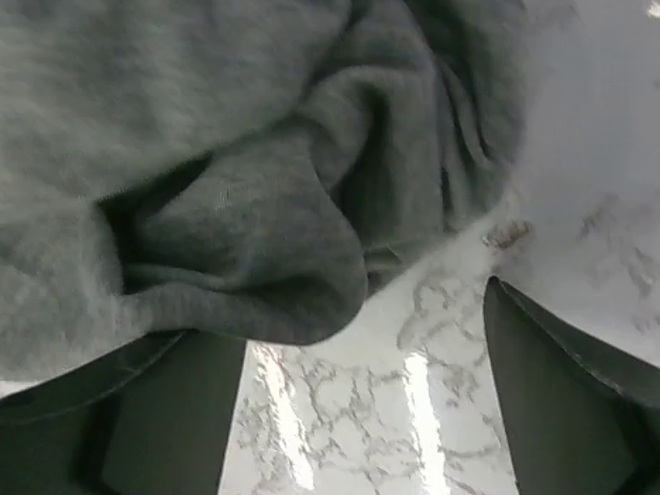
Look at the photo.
- Compute the depth of point 432,346 in camera coordinates. Say it as you would aloud.
- One hundred sixty-seven millimetres.
- Pick the farther one: point 137,415 or point 426,213.
- Point 426,213.
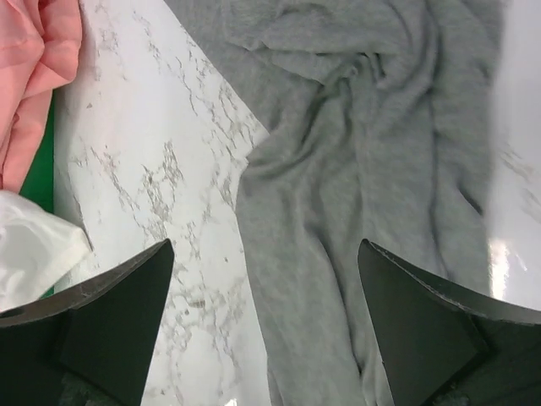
- Compute the depth of point 33,123 in camera coordinates. Say it as you would aloud.
- Four hundred ten millimetres.
- Pick the farther one: point 451,222 or point 233,355.
- Point 233,355.
